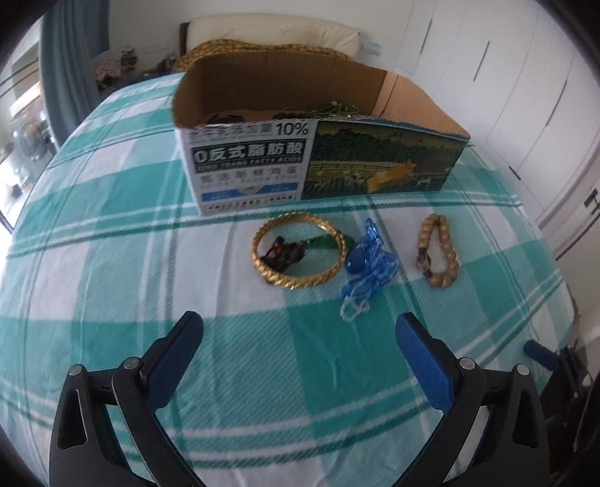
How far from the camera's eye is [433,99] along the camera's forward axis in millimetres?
1660

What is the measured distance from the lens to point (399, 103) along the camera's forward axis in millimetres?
273

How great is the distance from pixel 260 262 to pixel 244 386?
79 millimetres

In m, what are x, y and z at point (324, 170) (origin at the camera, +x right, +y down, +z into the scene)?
(0.020, -0.060, 0.170)

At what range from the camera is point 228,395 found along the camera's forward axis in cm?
10.7

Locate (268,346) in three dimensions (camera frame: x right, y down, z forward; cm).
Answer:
(-1.7, 5.8, 12.7)

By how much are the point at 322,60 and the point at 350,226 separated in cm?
24.4

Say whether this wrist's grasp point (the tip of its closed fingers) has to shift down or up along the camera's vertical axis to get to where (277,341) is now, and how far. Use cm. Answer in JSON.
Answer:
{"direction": "down", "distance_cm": 2.1}

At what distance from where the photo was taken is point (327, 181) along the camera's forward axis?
0.181 m

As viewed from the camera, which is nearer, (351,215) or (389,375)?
(389,375)

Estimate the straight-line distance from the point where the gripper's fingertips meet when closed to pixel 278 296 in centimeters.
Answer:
2.0

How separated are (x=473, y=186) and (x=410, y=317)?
310 millimetres

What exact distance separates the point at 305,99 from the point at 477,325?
346 millimetres

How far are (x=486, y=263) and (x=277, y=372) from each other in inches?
9.19

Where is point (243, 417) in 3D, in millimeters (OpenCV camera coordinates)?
(-30, 94, 101)

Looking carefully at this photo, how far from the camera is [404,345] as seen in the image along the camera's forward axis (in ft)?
0.306

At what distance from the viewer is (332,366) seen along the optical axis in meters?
0.125

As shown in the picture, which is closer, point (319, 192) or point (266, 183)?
point (266, 183)

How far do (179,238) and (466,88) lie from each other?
236.0cm

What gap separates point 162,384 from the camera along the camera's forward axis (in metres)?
0.061

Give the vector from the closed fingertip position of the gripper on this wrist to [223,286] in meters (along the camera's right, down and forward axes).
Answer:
(-0.048, -0.010, 0.014)

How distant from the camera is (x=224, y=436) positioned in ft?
0.302

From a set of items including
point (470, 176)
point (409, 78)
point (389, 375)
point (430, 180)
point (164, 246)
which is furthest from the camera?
point (409, 78)

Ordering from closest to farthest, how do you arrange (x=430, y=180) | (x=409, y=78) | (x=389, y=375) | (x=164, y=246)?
(x=389, y=375), (x=164, y=246), (x=430, y=180), (x=409, y=78)

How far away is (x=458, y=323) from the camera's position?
0.148 meters

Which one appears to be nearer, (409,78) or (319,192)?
(319,192)

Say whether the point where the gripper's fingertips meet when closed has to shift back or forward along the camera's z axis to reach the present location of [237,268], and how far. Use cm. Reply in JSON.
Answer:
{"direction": "forward", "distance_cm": 2.3}
